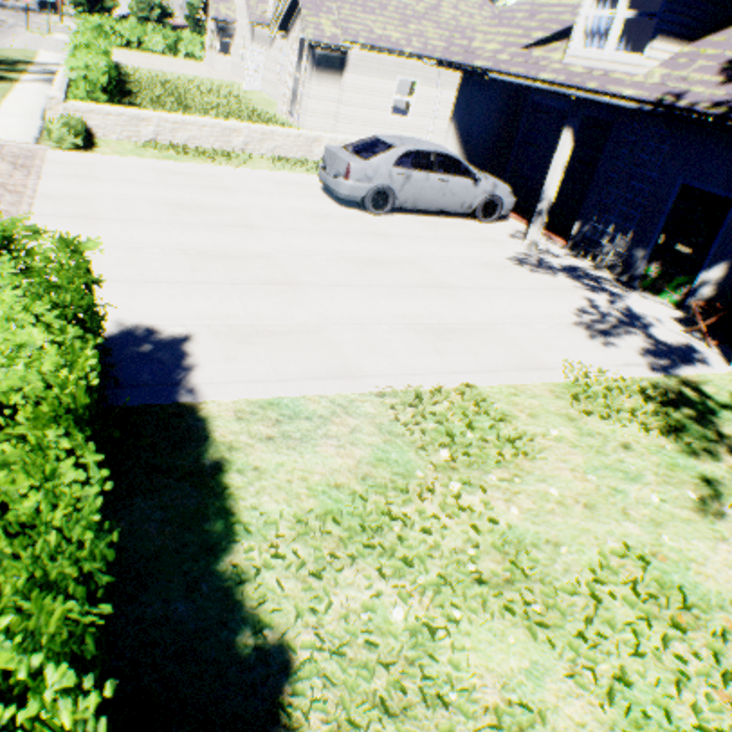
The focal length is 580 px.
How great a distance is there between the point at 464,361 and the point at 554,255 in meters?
6.50

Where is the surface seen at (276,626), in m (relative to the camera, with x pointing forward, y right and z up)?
(3.96, -0.60, -1.67)

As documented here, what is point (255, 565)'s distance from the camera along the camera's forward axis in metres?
4.25

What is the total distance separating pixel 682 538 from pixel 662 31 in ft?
29.3

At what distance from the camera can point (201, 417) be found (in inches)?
218

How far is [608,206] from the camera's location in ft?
40.4

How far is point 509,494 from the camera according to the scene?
222 inches

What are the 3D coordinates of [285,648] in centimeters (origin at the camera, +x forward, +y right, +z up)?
(385, -53, -175)

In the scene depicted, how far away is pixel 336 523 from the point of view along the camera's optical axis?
190 inches

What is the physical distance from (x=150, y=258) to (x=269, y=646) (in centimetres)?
620

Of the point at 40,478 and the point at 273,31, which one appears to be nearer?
the point at 40,478

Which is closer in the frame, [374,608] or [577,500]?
[374,608]

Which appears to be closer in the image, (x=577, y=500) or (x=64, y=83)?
(x=577, y=500)

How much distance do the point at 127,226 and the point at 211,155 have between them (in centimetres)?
647

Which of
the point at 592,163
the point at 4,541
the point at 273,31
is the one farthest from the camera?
the point at 273,31

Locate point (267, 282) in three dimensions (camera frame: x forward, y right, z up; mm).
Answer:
(8492, -1500, 1290)

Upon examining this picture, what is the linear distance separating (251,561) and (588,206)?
11539mm

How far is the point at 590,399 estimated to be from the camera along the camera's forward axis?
7499mm

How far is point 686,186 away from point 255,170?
9.61 m

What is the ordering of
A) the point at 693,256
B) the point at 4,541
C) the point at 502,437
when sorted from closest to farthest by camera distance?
the point at 4,541
the point at 502,437
the point at 693,256

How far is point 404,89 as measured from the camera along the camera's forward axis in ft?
118

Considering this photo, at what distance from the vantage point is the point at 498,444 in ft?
20.4

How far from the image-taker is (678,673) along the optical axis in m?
4.46
